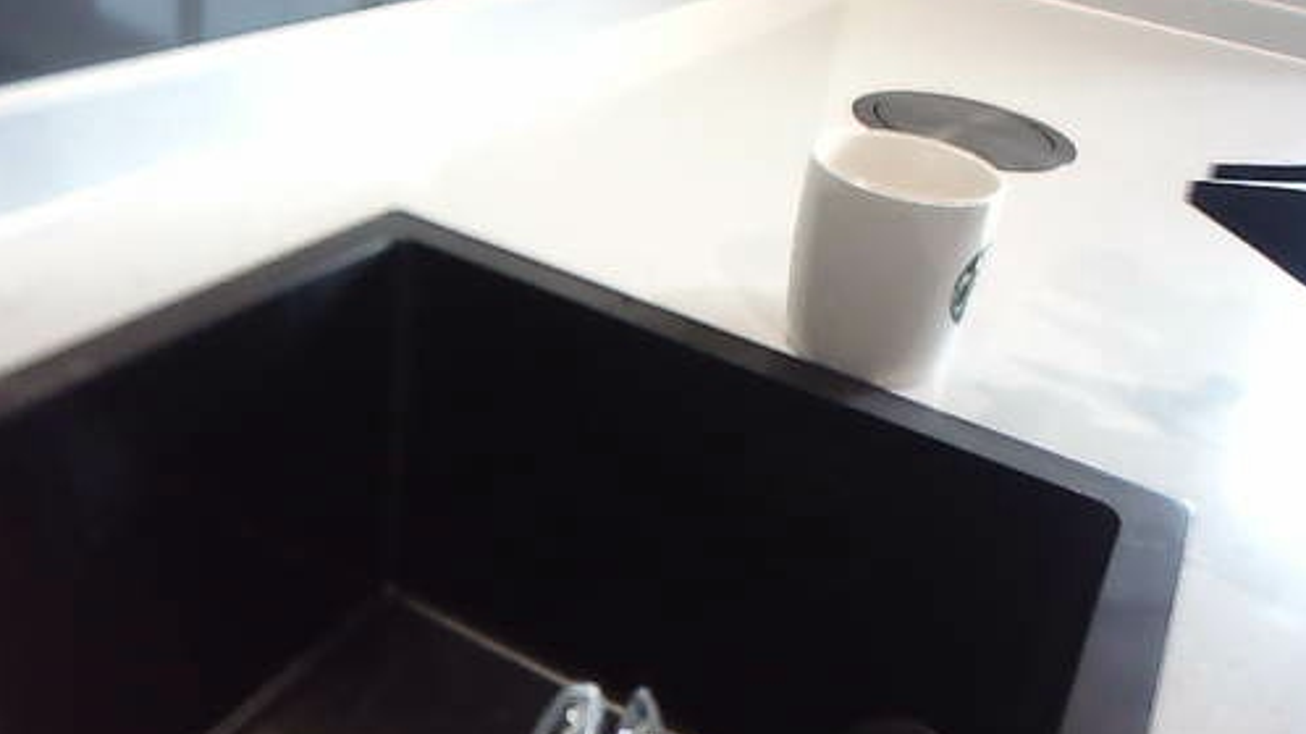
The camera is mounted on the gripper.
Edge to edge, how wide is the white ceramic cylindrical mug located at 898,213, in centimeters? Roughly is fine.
8 cm
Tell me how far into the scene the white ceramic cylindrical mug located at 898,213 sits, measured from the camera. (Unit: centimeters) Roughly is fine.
49 cm
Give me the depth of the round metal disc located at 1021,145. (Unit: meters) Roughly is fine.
0.87 m
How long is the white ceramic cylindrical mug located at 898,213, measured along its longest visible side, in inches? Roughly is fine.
5 in
